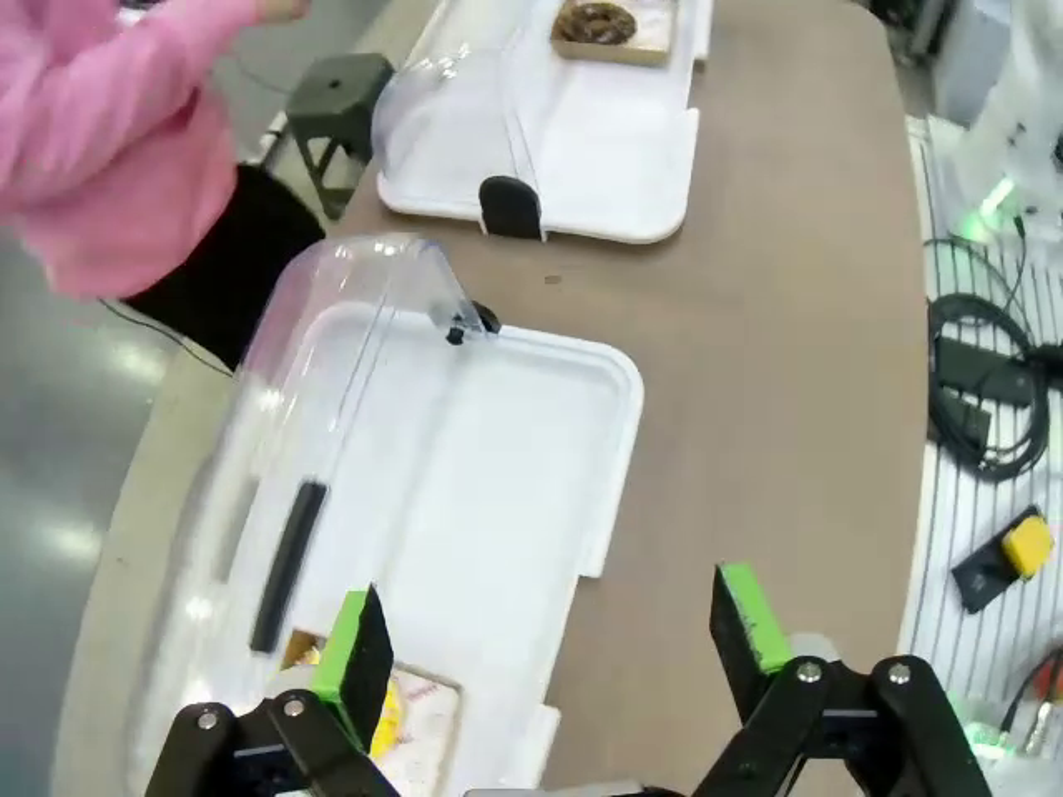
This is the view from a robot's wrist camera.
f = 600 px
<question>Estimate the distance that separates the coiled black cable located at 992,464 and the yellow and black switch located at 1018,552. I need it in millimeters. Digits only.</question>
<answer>108</answer>
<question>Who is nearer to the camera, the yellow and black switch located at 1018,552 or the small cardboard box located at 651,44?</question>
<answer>yellow and black switch</answer>
